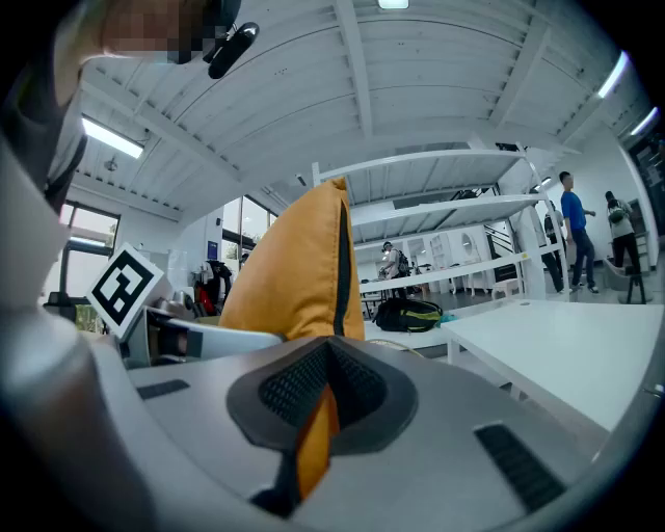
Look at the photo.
[request] Give me the range from the camera to the cushion located at (296, 275).
Options: 0.06 m | 0.13 m
[reply] 0.13 m
[request] Depth to the point at (186, 245), please.
Options: 5.52 m | 2.67 m | 11.40 m
[reply] 2.67 m
[request] How much further from the camera does the point at (232, 256) appear to be than the point at (224, 346)?
Options: 4.23 m | 2.44 m
[reply] 4.23 m
[request] The point at (289, 243) and the point at (319, 141): how much farther off is the second one?
Options: 6.07 m | 1.56 m | 0.79 m | 3.07 m
[reply] 1.56 m
[request] Can you tell how far the point at (233, 139) is from the camera?
Options: 0.70 m | 1.43 m
[reply] 1.43 m
[request] Compute the depth of the point at (213, 157) in camera coordinates.
Options: 1.52 m | 0.95 m | 2.45 m
[reply] 1.52 m
[request] Could you tell me how far apart the point at (289, 243) and the cushion located at (296, 275) really are? [m]
[reply] 0.04 m
